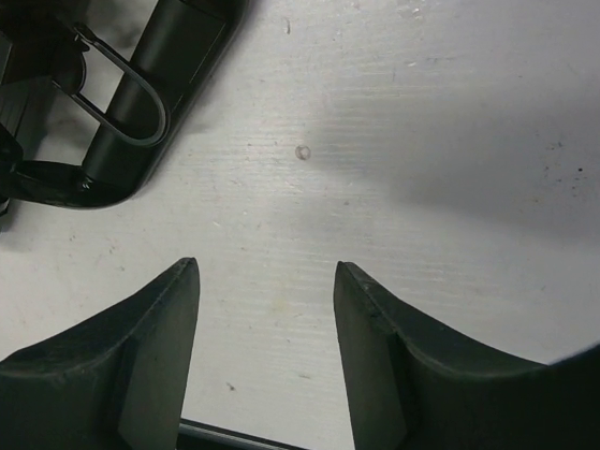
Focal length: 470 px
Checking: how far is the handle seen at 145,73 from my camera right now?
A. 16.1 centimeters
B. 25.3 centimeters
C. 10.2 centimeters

A

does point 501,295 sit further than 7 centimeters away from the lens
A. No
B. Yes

B

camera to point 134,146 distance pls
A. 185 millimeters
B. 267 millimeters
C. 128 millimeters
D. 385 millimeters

A

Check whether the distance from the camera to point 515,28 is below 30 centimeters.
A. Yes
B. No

A

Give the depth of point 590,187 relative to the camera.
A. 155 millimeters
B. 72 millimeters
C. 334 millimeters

A

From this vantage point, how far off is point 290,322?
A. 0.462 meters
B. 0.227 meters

B

